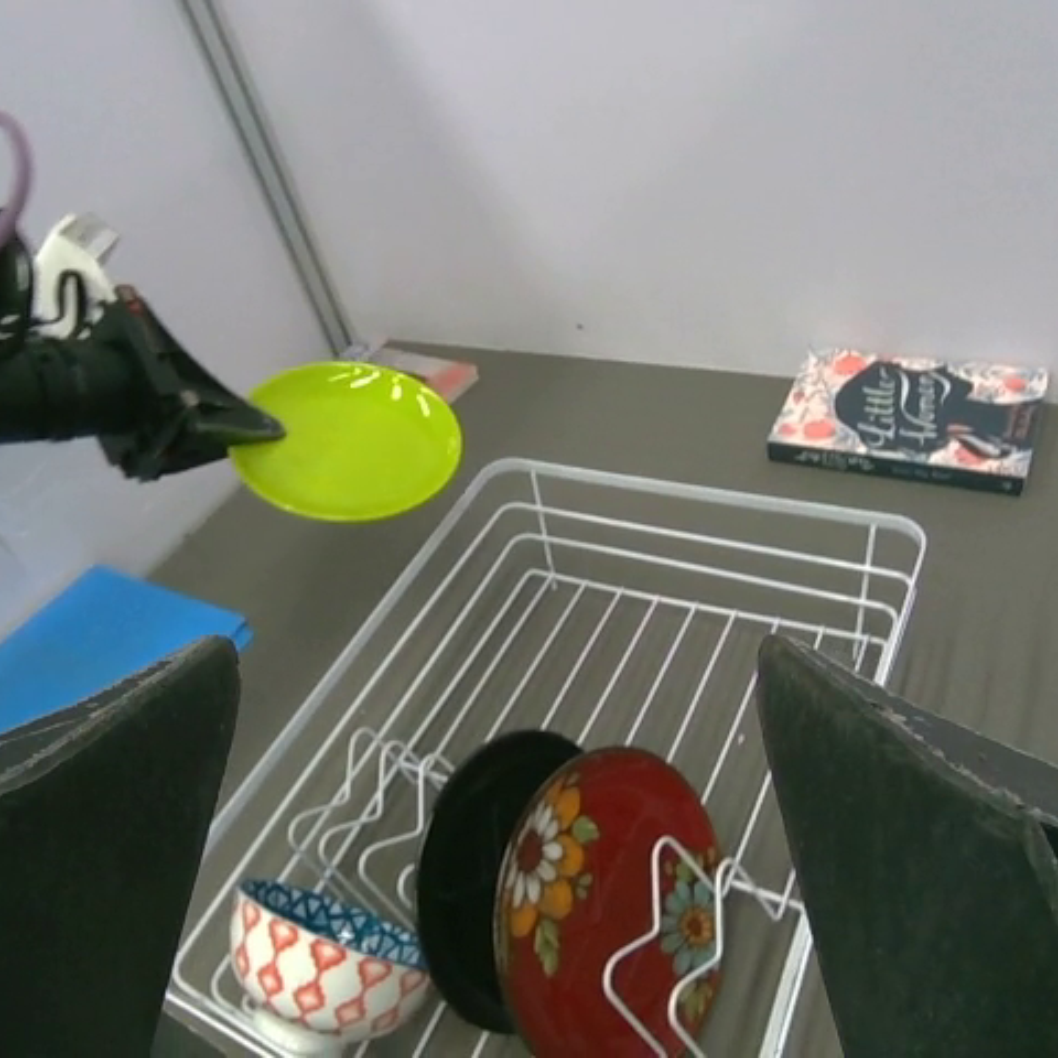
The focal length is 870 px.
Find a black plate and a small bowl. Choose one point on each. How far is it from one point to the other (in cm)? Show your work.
Black plate: pixel (490, 787), depth ≈ 44.2 cm
Small bowl: pixel (333, 975), depth ≈ 38.9 cm
Gap across the image ≈ 9.9 cm
Depth gap = 44.2 - 38.9 = 5.3 cm
Straight-line distance = √(gap across the image² + depth gap²) = √(9.9² + 5.3²) = 11.2 cm
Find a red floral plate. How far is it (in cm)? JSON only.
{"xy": [574, 882], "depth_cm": 41.4}
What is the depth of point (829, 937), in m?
0.115
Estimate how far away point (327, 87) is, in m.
0.865
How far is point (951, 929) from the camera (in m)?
0.084
